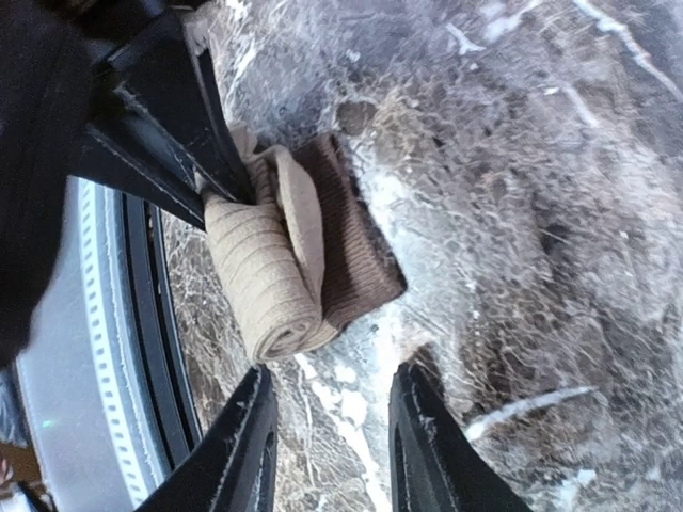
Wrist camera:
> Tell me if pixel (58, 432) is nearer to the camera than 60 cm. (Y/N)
Y
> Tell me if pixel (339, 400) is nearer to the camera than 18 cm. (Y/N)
Y
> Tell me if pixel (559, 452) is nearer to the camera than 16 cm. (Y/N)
Y
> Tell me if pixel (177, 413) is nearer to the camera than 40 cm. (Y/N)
Y
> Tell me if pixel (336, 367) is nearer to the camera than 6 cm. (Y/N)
N
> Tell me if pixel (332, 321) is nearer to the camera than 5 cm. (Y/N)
N
